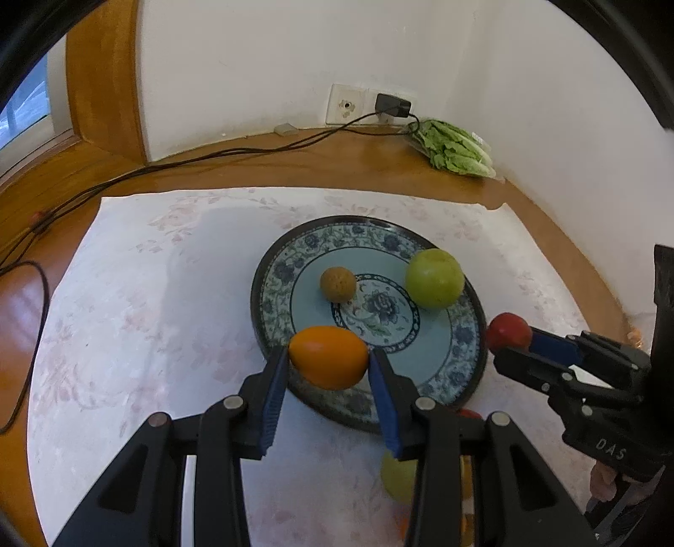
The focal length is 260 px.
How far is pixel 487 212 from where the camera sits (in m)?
0.333

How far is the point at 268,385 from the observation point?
0.088 meters

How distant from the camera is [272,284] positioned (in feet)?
0.555

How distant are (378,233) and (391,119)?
0.447 m

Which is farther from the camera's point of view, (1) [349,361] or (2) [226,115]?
(2) [226,115]

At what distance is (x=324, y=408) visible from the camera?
0.121 metres

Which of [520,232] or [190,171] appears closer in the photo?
[190,171]

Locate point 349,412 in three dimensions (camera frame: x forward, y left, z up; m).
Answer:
(0.125, -0.012, -0.067)

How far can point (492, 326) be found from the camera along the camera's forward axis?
0.134 m

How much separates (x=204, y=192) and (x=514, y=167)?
0.700 m

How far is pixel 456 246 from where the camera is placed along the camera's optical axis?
0.258 meters

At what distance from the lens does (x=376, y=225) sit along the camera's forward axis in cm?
22.3

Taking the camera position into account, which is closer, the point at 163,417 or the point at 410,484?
the point at 163,417

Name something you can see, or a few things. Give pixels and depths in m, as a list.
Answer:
- pale floral tablecloth (139, 320): 0.144 m
- smooth oval orange fruit (328, 357): 0.109 m
- round blue-patterned ceramic plate (447, 366): 0.160 m
- small brownish-orange fruit (337, 284): 0.166 m
- green apple (434, 278): 0.164 m

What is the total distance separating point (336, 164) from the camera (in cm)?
33.8

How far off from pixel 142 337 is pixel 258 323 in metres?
0.084

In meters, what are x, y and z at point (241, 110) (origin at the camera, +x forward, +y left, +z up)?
(0.322, 0.133, 0.277)

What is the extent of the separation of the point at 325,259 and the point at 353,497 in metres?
0.167
